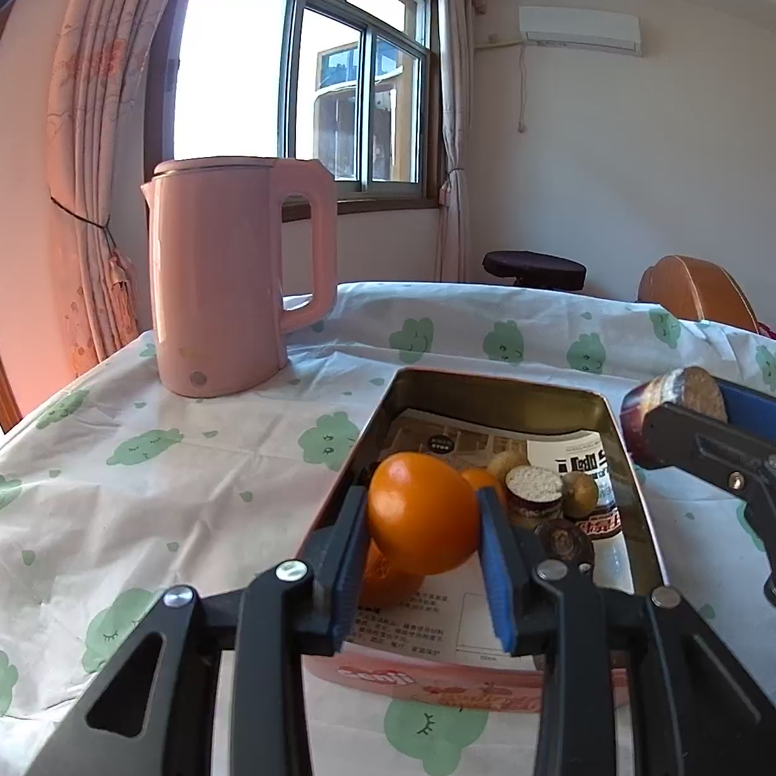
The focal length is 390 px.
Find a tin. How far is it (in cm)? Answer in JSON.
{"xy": [499, 383], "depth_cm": 26.4}
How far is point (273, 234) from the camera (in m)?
0.30
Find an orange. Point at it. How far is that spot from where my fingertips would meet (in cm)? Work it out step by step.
Where the fingertips would meet: at (421, 501), depth: about 13.1 cm
Orange: at (421, 518), depth: about 10.0 cm
Forward = object depth - fingertip depth = 10.0 - 13.1 = -3.1 cm
Right of the fingertips: about 0.0 cm
Down from the fingertips: about -0.3 cm
Distance = sqrt(forward^2 + right^2 + down^2) = sqrt((-3.1)^2 + 0.0^2 + (-0.3)^2) = 3.1 cm
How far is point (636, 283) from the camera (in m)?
2.13
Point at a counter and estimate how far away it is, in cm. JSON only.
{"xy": [182, 468], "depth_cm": 22.2}
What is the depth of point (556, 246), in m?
2.25
